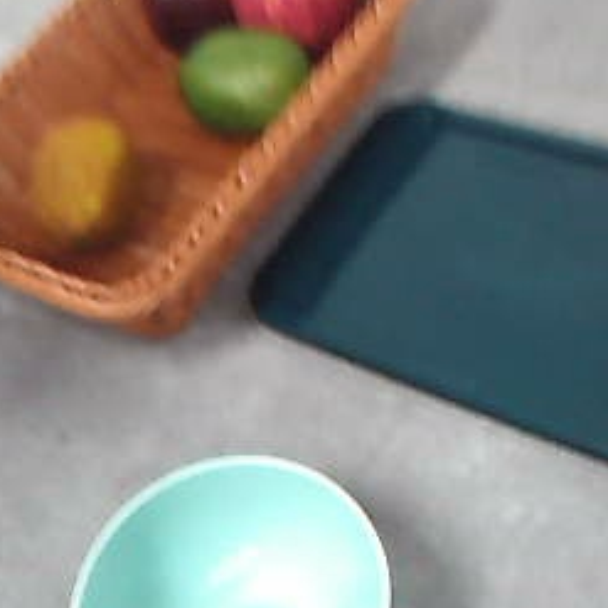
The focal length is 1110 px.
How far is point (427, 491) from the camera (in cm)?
47.0
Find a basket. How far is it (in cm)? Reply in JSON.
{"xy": [97, 62], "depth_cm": 65.2}
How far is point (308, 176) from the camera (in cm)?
59.8
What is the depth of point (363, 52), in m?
0.560
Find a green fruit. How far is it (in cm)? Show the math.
Position in the image: (244, 75)
Opposite edges: (200, 120), (274, 34)
Span in the image = √((274 − 200)² + (120 − 34)²) = 113 px
True span ≈ 5.9 cm
Depth = focal length × true span / span in the image = 1110 × 5.9 / 113 = 58.0 cm
